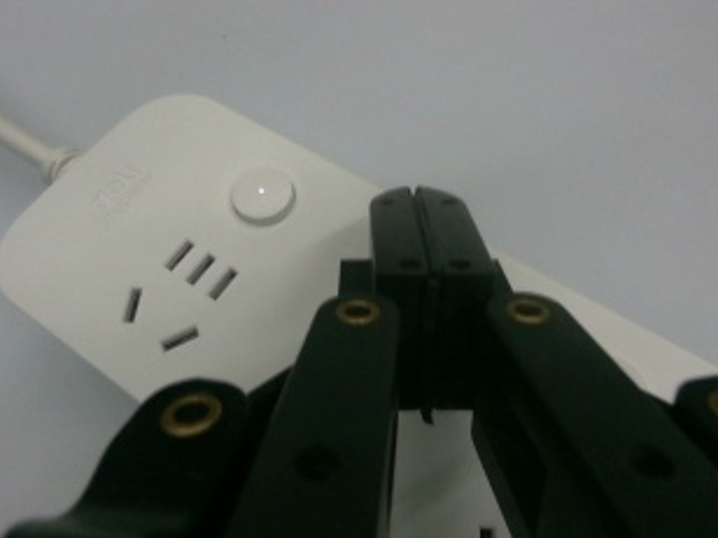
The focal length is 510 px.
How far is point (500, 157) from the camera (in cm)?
16.2
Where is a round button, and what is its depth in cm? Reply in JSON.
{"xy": [264, 187], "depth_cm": 11.6}
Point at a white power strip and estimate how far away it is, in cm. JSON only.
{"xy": [171, 255], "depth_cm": 11.1}
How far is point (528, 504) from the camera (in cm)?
6.6
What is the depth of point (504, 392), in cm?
7.0
